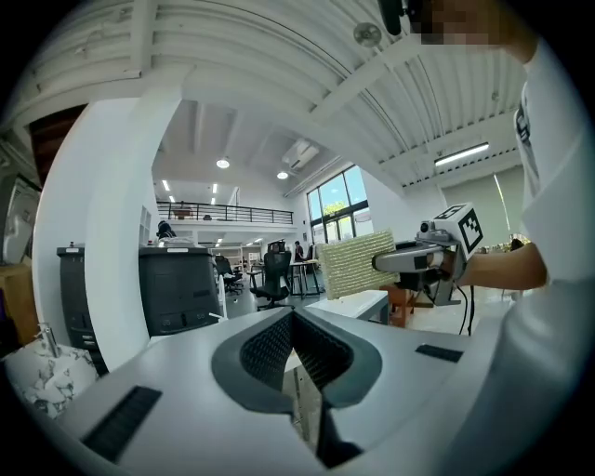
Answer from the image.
The z-distance from the camera to the spot at pixel (x=279, y=144) is 4.99 meters.
A string stretched from the spot at pixel (x=184, y=222) to the spot at pixel (x=253, y=170) would measure 3.92 meters.
The range from the camera to the spot at pixel (x=253, y=170) is 6.34 meters.
Along the camera's viewing axis, the spot at pixel (x=239, y=204) is 6.19 meters out.
The range from the camera to the spot at pixel (x=276, y=292) is 1.81 meters.
Between the spot at pixel (x=253, y=228) and the spot at pixel (x=186, y=170), the lens is nearest to the spot at pixel (x=186, y=170).
In this image, the depth of the spot at pixel (x=184, y=222) is roughly 4.54 meters.
The spot at pixel (x=279, y=144) lies at a distance from the spot at pixel (x=186, y=170) of about 3.88 meters.
